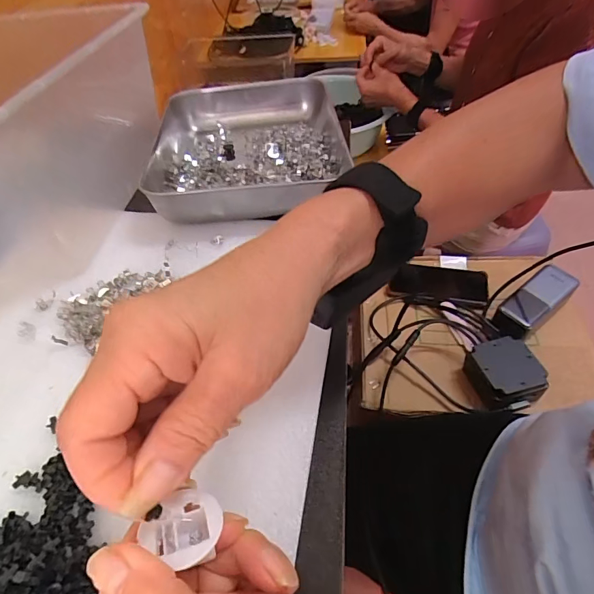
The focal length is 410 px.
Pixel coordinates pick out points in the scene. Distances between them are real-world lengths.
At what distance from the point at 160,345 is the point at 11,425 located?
20.6cm

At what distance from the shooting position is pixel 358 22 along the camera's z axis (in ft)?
5.334

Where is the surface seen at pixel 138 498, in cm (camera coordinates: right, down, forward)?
(-5.7, 7.3, 14.9)

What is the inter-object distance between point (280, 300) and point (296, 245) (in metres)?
0.029

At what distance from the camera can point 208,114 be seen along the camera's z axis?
54.4 centimetres

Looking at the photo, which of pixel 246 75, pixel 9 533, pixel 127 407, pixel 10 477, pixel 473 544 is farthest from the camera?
pixel 246 75

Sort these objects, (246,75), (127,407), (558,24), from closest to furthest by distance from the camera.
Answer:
(127,407) → (558,24) → (246,75)

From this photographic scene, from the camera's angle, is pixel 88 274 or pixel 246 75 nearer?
pixel 88 274

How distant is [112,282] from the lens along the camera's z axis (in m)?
0.345

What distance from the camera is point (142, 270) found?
363mm

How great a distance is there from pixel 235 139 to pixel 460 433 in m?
0.476

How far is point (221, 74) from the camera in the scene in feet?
4.471

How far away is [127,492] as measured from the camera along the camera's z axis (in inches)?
5.83

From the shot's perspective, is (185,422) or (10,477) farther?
(10,477)

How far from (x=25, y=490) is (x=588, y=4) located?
846 mm

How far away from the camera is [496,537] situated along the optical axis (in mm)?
312

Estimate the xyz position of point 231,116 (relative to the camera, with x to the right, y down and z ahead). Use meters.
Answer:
(-0.087, -0.241, 0.546)

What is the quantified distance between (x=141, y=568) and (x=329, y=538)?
0.683ft

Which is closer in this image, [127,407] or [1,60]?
[127,407]

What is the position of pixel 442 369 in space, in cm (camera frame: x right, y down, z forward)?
(21.1, 10.5, 59.7)

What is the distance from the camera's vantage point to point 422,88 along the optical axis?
1.006 m

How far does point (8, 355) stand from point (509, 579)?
398 millimetres

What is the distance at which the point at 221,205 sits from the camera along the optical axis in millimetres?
377
